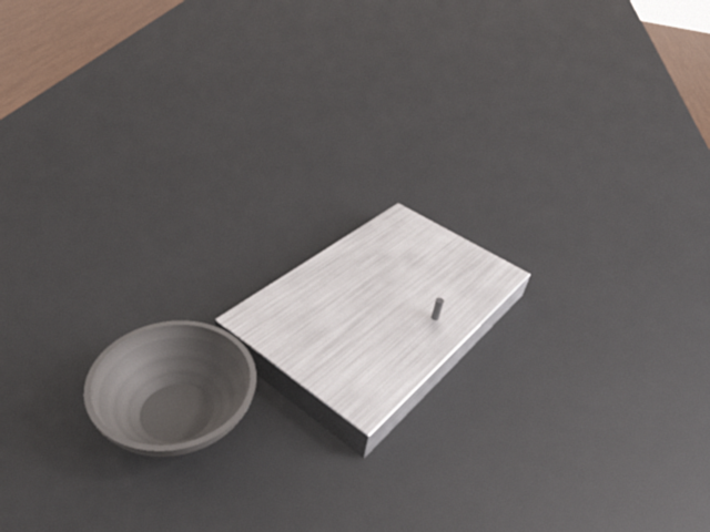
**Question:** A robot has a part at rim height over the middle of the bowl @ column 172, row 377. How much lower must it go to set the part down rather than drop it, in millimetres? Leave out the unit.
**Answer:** 26

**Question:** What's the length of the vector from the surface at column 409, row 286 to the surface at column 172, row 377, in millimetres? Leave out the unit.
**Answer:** 155

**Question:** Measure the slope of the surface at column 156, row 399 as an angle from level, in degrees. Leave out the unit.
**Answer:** 1

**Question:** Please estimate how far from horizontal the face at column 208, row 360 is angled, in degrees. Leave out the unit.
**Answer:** 49

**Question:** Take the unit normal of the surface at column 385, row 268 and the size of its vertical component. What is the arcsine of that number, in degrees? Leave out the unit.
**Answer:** 90

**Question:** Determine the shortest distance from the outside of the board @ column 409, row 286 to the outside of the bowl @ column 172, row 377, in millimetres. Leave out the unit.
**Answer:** 10

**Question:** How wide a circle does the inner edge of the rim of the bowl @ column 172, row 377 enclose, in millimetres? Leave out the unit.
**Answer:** 76

